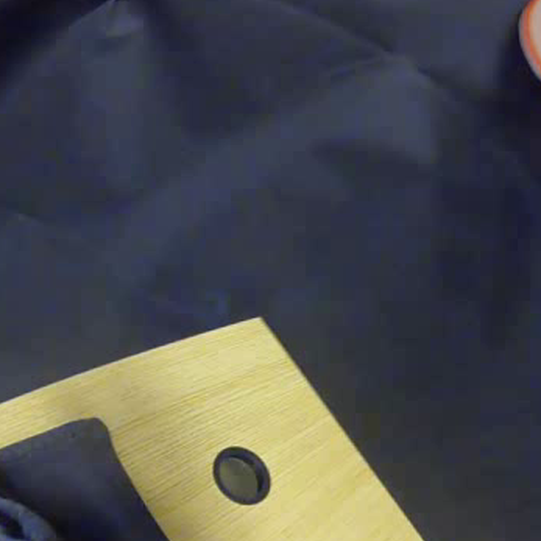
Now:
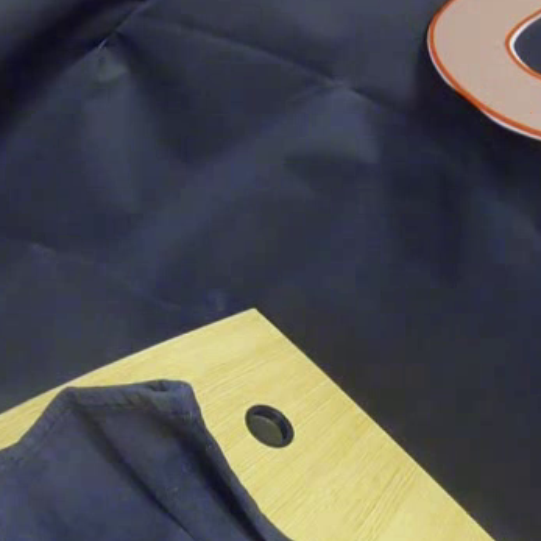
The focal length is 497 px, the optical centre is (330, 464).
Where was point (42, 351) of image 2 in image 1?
[22, 332]
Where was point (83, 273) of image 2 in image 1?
[75, 252]
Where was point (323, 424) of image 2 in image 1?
[310, 476]
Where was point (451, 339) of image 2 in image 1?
[481, 406]
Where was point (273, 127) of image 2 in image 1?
[306, 103]
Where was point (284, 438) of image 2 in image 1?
[258, 492]
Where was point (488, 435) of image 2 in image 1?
[500, 521]
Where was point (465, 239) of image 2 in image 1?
[526, 287]
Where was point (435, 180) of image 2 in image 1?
[503, 201]
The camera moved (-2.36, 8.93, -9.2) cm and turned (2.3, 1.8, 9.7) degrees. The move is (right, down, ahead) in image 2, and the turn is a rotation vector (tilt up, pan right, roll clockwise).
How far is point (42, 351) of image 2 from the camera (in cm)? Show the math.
In image 1: (22, 332)
Lens distortion: too large to triangulate
Estimated depth ≈ 66.2 cm
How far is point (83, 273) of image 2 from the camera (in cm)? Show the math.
In image 1: (75, 252)
Lens distortion: too large to triangulate
Estimated depth ≈ 59.9 cm
